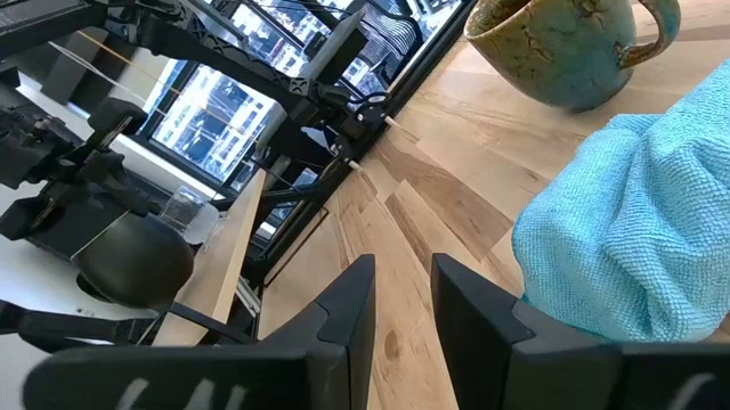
When the gripper slides sideways to push the handle, which side of the gripper leads, right or left, from the camera's view? Return JSON.
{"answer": "right"}

To get the handle more centred, should the arm rotate the camera a bit right? Return JSON.
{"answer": "yes"}

If this photo were rotated a quarter turn clockwise, which part would the green-lined dark mug end up in, bottom or top? Return JSON.
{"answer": "bottom"}

